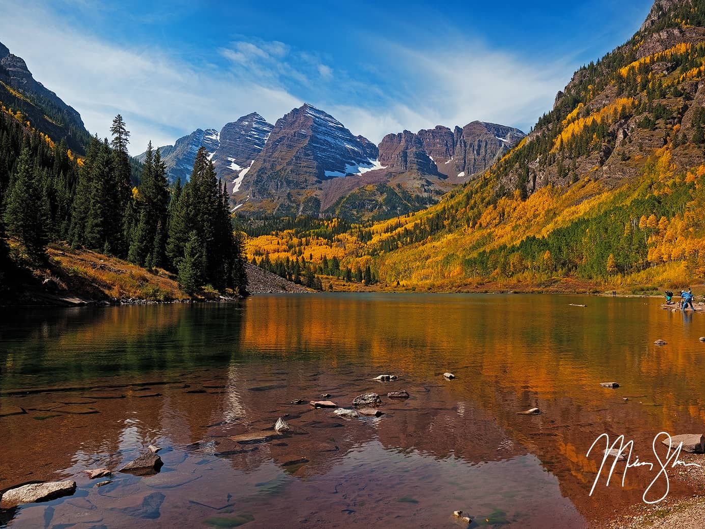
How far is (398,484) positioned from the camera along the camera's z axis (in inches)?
434

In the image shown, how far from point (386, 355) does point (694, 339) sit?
28622 millimetres

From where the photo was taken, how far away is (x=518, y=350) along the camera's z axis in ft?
111

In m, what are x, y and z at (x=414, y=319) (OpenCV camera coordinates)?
(9.16, 8.20, 63.55)

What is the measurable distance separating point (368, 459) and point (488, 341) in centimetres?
2918

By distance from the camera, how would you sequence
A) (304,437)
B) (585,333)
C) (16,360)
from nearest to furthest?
1. (304,437)
2. (16,360)
3. (585,333)

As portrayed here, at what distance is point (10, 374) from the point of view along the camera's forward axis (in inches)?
885

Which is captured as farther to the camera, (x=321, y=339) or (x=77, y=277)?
(x=77, y=277)

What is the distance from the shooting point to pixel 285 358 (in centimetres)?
3044

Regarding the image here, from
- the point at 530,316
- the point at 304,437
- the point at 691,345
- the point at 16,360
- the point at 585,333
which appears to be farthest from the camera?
the point at 530,316

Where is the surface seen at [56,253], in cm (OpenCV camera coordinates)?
(-5336, -193, 7898)

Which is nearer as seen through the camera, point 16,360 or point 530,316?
point 16,360

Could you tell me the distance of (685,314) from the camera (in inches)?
2620

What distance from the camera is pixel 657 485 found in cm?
1101

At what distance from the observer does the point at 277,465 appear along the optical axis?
1216 cm

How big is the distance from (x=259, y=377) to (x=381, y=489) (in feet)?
46.9

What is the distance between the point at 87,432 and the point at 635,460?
17.3 m

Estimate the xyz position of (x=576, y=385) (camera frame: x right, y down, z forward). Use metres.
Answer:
(11.45, 6.19, 21.94)

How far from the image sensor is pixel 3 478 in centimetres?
1099

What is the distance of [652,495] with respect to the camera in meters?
10.5

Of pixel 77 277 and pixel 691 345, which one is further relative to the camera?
pixel 77 277

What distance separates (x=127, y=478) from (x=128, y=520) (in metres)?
2.35

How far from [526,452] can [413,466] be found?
3724 mm
